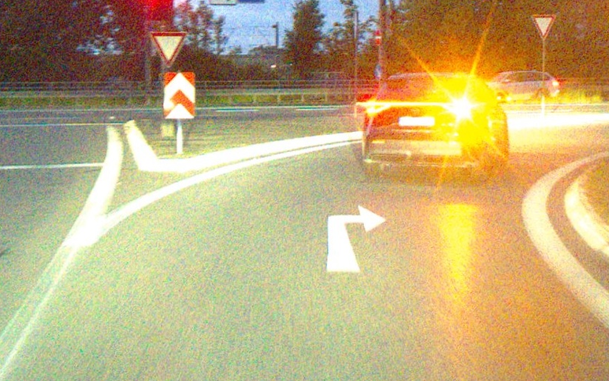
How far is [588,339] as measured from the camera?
765cm

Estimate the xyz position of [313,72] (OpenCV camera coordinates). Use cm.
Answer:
(58, -699, 7386)

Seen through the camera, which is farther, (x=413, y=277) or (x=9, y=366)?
(x=413, y=277)

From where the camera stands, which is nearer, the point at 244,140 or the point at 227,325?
the point at 227,325

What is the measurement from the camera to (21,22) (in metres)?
60.9

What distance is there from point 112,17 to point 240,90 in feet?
25.6

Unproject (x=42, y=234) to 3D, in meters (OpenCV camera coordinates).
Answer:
(-2.64, 0.42, 11.96)

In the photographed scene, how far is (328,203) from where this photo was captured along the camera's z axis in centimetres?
1492

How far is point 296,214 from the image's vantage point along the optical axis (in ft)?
45.1

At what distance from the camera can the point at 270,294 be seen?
879 centimetres

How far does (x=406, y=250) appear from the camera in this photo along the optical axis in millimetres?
11050

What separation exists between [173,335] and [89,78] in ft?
189

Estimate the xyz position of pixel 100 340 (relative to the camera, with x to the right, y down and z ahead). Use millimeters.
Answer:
(-1223, 855, 7178)

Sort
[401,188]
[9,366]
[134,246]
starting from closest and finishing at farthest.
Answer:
[9,366], [134,246], [401,188]

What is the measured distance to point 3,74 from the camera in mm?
61853

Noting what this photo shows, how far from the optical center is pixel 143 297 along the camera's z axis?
8.65 m

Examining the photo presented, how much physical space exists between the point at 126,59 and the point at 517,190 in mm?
55892

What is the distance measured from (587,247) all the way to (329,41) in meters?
65.1

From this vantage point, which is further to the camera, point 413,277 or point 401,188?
point 401,188

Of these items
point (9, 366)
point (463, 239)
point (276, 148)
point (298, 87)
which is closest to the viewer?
point (9, 366)

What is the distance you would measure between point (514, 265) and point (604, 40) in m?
68.9

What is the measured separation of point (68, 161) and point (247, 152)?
10.7 feet

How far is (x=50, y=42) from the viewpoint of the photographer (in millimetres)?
61559
